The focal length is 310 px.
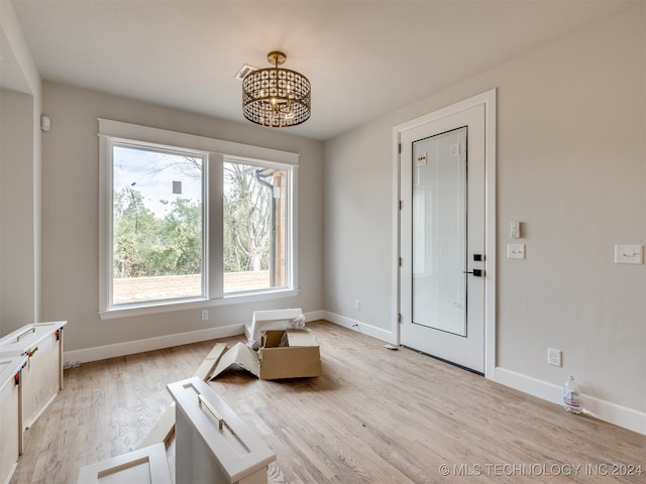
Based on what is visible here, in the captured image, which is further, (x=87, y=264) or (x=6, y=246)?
(x=87, y=264)

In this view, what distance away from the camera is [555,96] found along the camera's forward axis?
238cm

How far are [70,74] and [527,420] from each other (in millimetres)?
4638

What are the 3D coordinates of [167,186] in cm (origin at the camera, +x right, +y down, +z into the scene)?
(-181, -65, 363)

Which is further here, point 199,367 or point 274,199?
point 274,199

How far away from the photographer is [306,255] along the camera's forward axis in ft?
15.4

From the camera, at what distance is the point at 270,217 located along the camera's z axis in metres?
4.46

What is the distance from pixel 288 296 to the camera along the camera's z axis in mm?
4504

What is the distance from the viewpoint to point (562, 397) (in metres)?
2.32

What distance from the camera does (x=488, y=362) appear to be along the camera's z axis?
2789 mm

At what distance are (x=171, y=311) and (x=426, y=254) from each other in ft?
9.66

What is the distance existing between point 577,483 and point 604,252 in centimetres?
144

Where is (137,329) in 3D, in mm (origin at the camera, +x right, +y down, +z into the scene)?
(-2012, 948, 3400)

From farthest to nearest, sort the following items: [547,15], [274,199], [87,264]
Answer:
1. [274,199]
2. [87,264]
3. [547,15]

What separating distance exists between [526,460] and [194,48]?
11.7 ft

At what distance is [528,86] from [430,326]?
92.9 inches

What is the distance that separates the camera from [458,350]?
10.00 feet

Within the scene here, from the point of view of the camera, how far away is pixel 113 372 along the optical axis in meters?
2.88

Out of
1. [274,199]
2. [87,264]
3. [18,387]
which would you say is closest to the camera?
[18,387]

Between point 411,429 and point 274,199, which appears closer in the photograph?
point 411,429

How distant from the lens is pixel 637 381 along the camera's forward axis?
6.66 feet

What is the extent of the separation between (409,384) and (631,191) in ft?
6.95

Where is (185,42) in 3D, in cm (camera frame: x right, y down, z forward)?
(-105, -152, 239)
